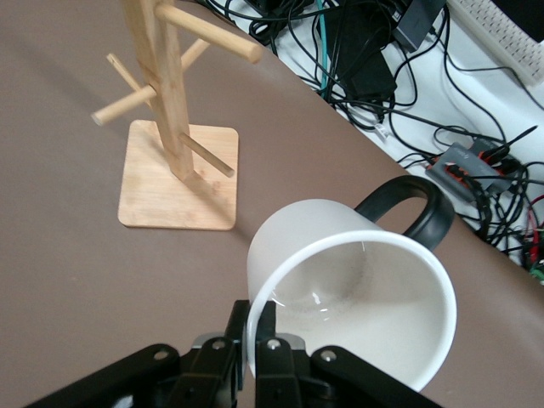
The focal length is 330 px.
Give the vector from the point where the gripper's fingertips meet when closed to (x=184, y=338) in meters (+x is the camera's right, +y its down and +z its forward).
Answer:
(-0.109, 0.110, 0.267)

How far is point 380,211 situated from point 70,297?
0.41m

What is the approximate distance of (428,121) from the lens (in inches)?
23.80

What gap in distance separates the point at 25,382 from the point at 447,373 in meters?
0.56

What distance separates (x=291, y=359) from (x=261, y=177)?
1.355ft

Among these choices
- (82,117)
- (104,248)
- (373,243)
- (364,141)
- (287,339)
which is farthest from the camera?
(364,141)

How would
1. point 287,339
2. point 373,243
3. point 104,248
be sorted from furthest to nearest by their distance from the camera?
point 104,248 > point 373,243 > point 287,339

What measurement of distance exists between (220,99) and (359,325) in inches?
17.03

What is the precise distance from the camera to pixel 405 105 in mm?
603

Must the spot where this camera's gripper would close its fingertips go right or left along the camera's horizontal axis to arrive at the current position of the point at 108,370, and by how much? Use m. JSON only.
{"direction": "left", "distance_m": 0.042}

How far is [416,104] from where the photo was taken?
2.021 ft

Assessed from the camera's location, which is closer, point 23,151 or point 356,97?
point 23,151

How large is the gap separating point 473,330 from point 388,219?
8.43 inches

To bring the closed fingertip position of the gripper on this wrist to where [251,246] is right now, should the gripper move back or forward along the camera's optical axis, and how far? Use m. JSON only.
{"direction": "forward", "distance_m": 0.035}

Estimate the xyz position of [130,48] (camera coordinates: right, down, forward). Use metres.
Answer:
(-0.234, -0.257, 0.529)

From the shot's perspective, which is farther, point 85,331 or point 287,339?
point 85,331

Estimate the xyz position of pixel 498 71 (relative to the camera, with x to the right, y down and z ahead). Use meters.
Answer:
(0.461, -0.280, 0.672)

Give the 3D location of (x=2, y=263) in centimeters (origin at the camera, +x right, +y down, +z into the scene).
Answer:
(-34.7, 7.1, 41.6)

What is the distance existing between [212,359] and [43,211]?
44.5 centimetres

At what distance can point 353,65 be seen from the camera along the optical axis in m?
0.56

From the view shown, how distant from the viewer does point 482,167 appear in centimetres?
54.3

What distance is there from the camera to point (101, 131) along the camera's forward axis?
1.593 feet

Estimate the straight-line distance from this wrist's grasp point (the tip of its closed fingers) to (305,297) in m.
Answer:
0.08

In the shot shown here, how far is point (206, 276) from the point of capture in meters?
0.46

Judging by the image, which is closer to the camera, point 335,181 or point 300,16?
point 335,181

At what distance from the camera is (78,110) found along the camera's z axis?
19.19 inches

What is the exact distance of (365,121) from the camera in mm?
582
